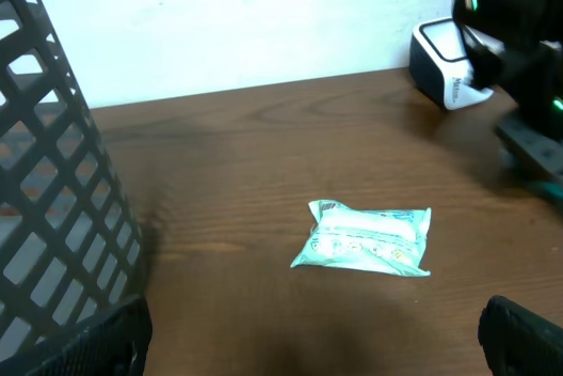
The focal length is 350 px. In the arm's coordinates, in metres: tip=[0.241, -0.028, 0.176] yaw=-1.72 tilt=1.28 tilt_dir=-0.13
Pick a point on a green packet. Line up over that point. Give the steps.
Green packet: pixel (368, 240)
Spot straight below the gripper: below the picture
Gap right in the picture ≈ 0.038 m
Gap up in the picture ≈ 0.156 m
Picture right, in the arm's axes = (cos(yaw), sin(yaw)) = (cos(-1.72), sin(-1.72)) = (-0.149, -0.989)
Picture up, in the arm's axes = (-sin(yaw), cos(yaw)) = (0.989, -0.149)
Move = gap right × picture right + gap up × picture up = 0.038 × (-0.149, -0.989) + 0.156 × (0.989, -0.149) = (0.149, -0.061) m
Target = tip + move = (0.241, -0.028) + (0.149, -0.061) = (0.390, -0.089) m
Length of the move = √(0.149² + (-0.061)²) = 0.161 m
Lined up already (within 0.02 m)? 0.161 ≥ 0.02, so no
